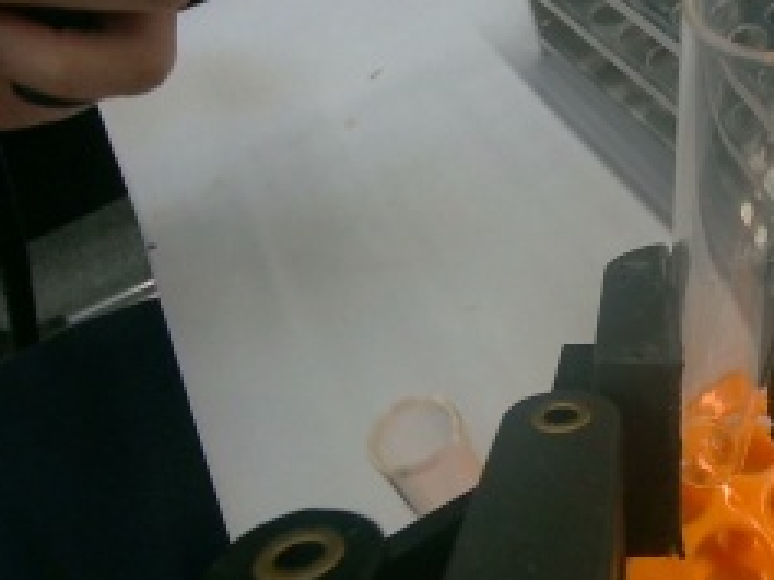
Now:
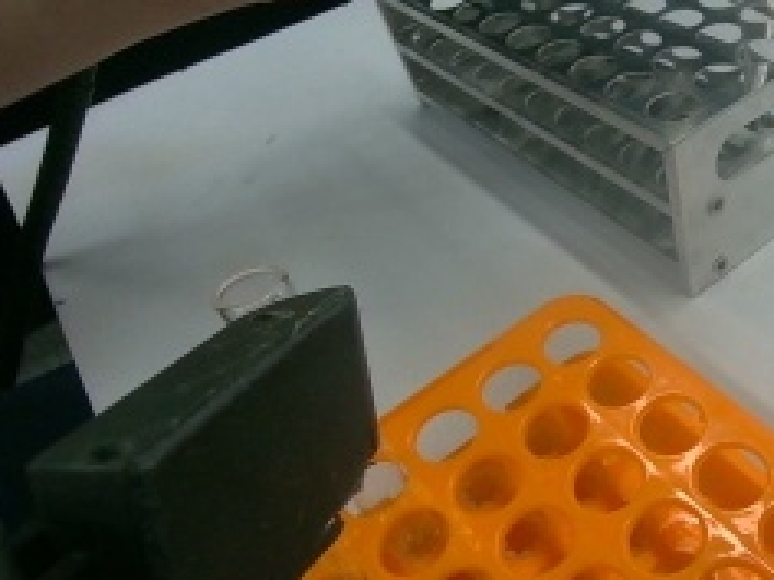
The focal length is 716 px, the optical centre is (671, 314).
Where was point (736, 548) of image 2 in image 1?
out of view
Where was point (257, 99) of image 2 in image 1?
[361, 20]
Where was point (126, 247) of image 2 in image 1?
[220, 186]
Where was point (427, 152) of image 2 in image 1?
[549, 113]
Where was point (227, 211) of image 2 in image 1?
[328, 157]
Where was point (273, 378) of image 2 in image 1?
on the gripper
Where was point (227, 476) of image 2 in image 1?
on the gripper
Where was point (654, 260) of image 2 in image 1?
out of view
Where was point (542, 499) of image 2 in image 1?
out of view
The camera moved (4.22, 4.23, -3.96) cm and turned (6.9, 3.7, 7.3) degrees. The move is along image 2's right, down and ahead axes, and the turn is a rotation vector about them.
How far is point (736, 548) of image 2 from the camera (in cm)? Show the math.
In image 1: out of view, so can't triangulate
Estimated depth ≈ 16.3 cm
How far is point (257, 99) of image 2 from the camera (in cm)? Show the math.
In image 1: (361, 20)
Lens distortion: small
Without the rotation = (361, 20) rotated by (-6.9, -3.7, -7.3) degrees = (288, 152)
Shift in y = 152 − 99 = 53 px
Pixels from centre = 152 − 314 = -162 px
Depth = (focal length × move down − pixels from centre × move ahead) ÷ shift = (716 × 4.23 − (-162) × (-3.96)) ÷ 53 = (3028.68 − 641.52) ÷ 53 = 2387.16 ÷ 53 = 45.0 cm
